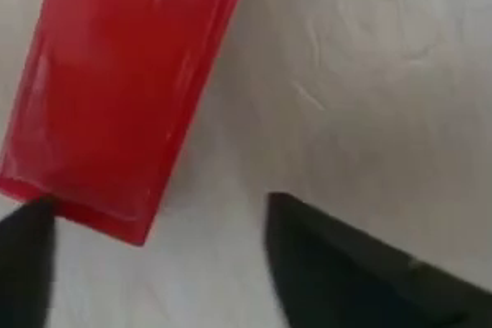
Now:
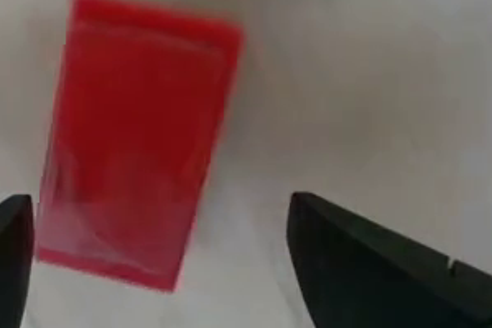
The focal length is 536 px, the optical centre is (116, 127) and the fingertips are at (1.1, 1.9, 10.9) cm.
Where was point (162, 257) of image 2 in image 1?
[135, 201]
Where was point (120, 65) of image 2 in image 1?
out of view
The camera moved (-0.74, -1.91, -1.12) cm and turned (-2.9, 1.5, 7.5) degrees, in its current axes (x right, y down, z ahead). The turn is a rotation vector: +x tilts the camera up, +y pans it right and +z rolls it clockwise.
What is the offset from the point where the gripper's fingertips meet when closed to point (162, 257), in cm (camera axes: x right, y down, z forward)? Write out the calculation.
Match in image 1: (135, 201)
Lens distortion: small
Without the rotation = (135, 201) rotated by (2.9, -1.5, -7.5) degrees = (129, 171)
Shift in y = 171 - 257 = -86 px
Pixels from centre = 171 - 127 = 44 px
Depth = (focal length * move down - pixels from centre * move ahead) / shift = (536 * (-1.91) - 44 * (-1.12)) / (-86) = (-1023.76 - (-49.28)) / (-86) = -974.48 / (-86) = 11.3 cm
Right of the camera = (x - centre x) * depth / focal length = (162 - 116) * 11.3 / 536 = 1.0 cm
Down from the camera = (y - centre y) * depth / focal length = (257 - 127) * 11.3 / 536 = 2.7 cm
Offset = (right, down, depth) - fingertips = (1.0, 2.7, 11.3) - (1.1, 1.9, 10.9) = (-0.1, 0.8, 0.4) cm
Would the fingertips close on that exact spot? yes
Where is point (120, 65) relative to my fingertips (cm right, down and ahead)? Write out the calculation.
Match in image 1: out of view, so can't triangulate
Depth ~ 10.6 cm
Right of the camera = (x - centre x) * depth / focal length = (120 - 116) * 10.6 / 536 = 0.1 cm
Down from the camera = (y - centre y) * depth / focal length = (65 - 127) * 10.6 / 536 = -1.2 cm
Offset = (right, down, depth) - fingertips = (0.1, -1.2, 10.6) - (1.1, 1.9, 10.9) = (-1.0, -3.1, -0.3) cm
Would the fingertips close on that exact spot? no
